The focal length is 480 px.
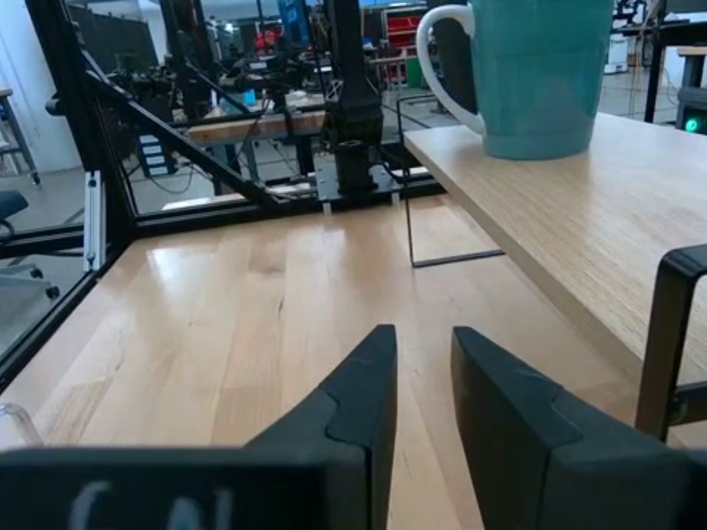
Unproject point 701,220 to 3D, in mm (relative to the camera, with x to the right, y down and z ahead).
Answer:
(145, -19, 188)

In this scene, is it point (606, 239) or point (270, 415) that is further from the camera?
point (270, 415)

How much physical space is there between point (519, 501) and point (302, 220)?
2.192 ft

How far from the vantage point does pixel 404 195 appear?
751 mm

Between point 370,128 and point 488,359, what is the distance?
2.110ft

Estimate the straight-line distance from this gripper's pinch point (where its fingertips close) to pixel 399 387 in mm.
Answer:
251

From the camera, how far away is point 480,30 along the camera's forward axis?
0.306 metres

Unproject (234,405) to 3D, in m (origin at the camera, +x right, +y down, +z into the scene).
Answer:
(-0.085, 0.102, 0.353)

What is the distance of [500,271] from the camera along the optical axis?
0.497 meters

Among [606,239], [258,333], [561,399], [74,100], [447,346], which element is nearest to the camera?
[561,399]

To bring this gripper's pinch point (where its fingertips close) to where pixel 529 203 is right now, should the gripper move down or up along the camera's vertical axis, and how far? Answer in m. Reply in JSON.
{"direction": "up", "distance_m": 0.049}

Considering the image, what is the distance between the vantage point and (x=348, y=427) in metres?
0.062

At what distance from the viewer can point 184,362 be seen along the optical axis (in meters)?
0.413

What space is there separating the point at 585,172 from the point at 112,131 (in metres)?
0.642

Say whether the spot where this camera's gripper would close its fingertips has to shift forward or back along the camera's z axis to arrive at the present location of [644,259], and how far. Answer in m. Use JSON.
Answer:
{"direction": "forward", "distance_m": 0.059}

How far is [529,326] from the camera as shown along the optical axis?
15.70 inches

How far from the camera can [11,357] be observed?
45.8 cm

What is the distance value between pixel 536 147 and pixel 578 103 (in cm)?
3.7

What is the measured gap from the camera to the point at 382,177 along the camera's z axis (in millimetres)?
759

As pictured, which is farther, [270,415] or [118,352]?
[118,352]

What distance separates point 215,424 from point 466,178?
236 millimetres

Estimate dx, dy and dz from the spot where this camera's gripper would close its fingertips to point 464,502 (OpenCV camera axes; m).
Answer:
(0.042, 0.109, 0.144)

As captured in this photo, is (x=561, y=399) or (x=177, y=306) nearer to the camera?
(x=561, y=399)

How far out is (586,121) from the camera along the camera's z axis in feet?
1.034

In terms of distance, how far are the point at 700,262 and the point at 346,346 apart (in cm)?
31.1

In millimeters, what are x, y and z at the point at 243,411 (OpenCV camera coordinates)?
(-77, 104, 345)

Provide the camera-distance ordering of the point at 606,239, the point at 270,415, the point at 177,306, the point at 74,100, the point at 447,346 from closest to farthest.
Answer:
the point at 606,239, the point at 270,415, the point at 447,346, the point at 177,306, the point at 74,100
